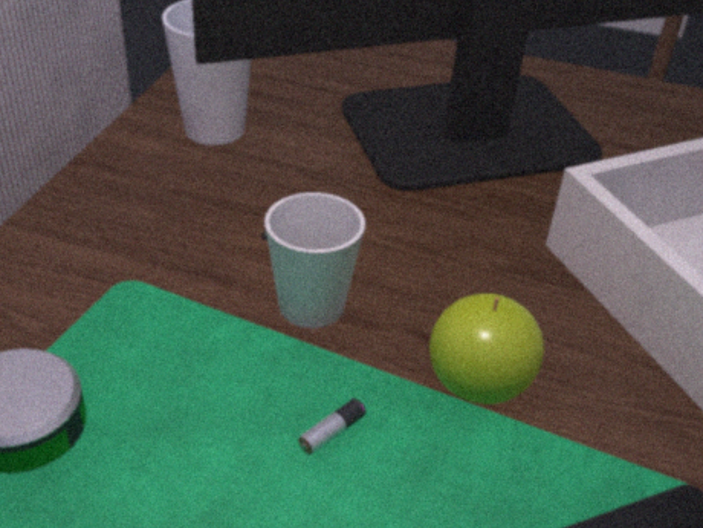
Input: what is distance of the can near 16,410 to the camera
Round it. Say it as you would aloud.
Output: fifty-six centimetres
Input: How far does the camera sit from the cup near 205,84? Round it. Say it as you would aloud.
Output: eighty-three centimetres
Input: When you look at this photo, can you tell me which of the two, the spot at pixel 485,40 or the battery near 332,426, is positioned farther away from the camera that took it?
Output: the spot at pixel 485,40
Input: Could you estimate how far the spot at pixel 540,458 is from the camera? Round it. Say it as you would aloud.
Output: sixty centimetres
